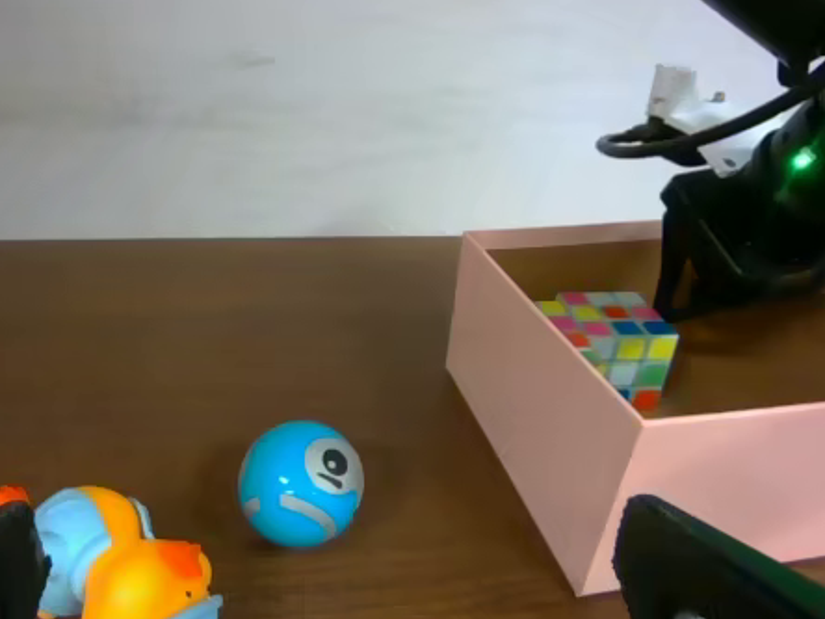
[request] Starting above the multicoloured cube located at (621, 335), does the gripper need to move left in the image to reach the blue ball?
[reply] yes
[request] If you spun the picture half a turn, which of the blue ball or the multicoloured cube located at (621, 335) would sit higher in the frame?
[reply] the blue ball
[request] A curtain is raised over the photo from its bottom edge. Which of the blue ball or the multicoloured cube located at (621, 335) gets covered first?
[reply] the blue ball
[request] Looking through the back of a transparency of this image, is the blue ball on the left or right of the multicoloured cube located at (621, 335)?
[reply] right
